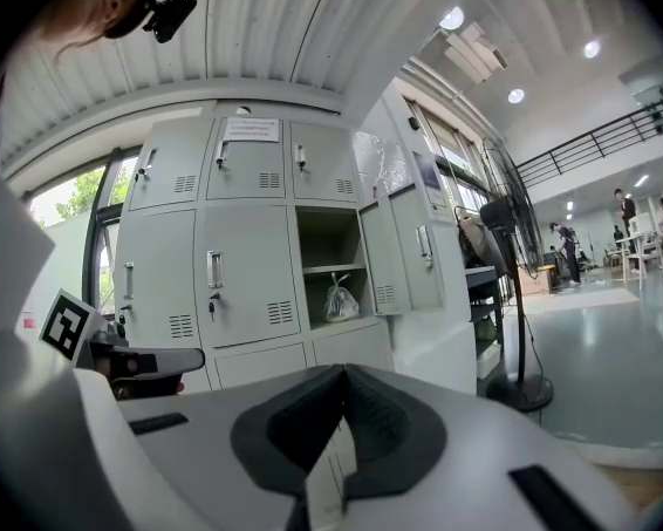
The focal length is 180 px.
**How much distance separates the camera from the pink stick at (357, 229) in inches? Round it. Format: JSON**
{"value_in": null}

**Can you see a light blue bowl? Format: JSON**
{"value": false}

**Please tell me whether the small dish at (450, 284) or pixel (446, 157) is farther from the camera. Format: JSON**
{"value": null}

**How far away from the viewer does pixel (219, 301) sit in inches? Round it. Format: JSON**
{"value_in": 18}

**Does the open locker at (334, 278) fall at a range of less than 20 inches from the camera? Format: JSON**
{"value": false}

